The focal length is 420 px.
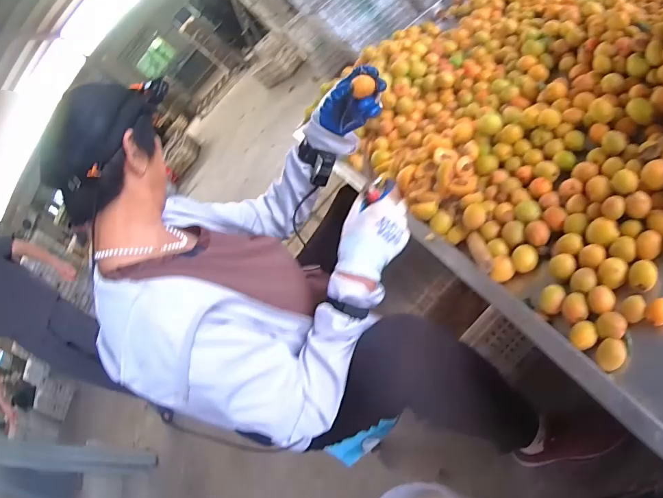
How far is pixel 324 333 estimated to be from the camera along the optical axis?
0.592 metres

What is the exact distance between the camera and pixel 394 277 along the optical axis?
1.163 m

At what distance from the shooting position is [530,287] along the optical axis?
549 millimetres

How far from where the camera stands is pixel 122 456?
198.6 cm

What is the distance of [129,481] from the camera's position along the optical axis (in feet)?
6.312

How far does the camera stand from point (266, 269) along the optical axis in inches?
27.65

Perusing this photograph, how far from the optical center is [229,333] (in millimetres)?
546

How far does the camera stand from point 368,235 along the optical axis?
2.003 ft
